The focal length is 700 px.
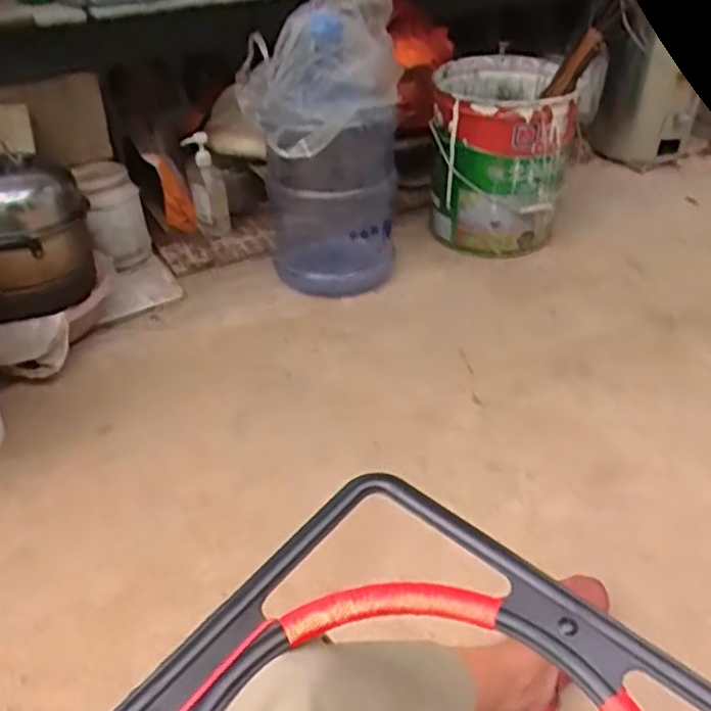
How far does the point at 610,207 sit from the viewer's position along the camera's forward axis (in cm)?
162.3

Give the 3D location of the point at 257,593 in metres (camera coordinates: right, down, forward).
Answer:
(-0.059, 0.144, 0.423)

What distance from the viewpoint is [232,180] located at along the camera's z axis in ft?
5.02

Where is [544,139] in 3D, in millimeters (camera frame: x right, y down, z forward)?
(357, -406, 1317)

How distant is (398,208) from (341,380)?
69.3cm

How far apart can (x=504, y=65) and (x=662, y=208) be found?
50.3cm

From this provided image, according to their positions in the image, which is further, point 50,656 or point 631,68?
point 631,68

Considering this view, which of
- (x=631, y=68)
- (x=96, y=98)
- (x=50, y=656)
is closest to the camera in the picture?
(x=50, y=656)

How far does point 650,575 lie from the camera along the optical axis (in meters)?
0.86

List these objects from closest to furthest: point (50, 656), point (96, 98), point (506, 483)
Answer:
point (50, 656) → point (506, 483) → point (96, 98)

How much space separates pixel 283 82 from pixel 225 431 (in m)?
0.56

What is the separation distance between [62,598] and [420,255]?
0.90 meters

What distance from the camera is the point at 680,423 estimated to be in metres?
1.08

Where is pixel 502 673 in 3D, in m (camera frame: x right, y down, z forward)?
(0.136, 0.294, 0.648)

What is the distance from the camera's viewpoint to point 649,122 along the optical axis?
5.830 feet

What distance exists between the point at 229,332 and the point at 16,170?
1.441ft

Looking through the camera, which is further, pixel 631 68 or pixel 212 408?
pixel 631 68

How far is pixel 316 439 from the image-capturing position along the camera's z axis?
1032mm

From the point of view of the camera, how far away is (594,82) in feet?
6.09

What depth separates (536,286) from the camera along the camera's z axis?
134.5 cm

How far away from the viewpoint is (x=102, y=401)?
3.629 feet

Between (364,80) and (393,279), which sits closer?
(364,80)

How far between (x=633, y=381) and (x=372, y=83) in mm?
652
